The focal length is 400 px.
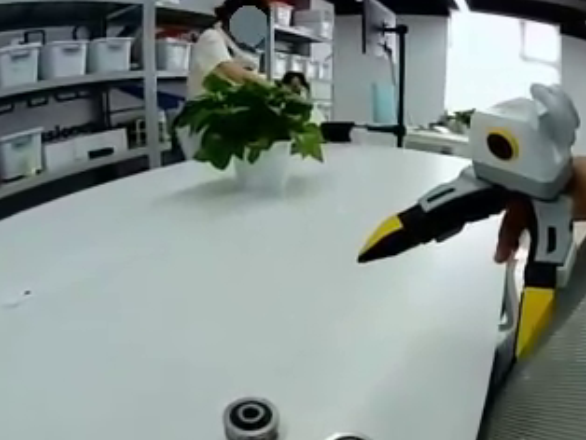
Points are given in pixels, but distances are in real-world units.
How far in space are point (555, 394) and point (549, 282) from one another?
97 millimetres

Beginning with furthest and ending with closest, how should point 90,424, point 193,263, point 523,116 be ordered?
point 193,263
point 90,424
point 523,116

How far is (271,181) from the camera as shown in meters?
0.997

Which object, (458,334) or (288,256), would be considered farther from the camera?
(288,256)

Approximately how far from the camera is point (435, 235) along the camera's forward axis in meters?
0.330

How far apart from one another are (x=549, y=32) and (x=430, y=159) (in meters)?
4.481

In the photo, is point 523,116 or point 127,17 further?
point 127,17

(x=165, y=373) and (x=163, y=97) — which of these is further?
(x=163, y=97)

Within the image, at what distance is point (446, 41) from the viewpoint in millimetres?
4811

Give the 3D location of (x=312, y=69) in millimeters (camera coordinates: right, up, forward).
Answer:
(210, 1752, 4347)

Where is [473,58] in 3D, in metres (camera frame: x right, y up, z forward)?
(2.367, 2.327, 4.707)

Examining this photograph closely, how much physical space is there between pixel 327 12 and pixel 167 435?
4828mm

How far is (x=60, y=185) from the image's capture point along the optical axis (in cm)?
241.2

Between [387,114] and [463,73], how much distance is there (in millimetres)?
3478

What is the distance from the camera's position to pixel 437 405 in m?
0.289

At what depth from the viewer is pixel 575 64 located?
4.035m

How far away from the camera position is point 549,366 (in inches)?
10.80

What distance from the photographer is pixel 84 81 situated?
2011 mm

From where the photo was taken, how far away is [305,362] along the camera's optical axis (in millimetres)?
348

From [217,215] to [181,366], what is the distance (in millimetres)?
483

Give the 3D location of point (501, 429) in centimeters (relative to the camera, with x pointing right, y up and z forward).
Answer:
(17.9, -16.9, 26.6)

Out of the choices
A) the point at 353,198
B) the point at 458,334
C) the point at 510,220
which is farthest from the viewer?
the point at 353,198

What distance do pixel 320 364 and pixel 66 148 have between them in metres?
2.499
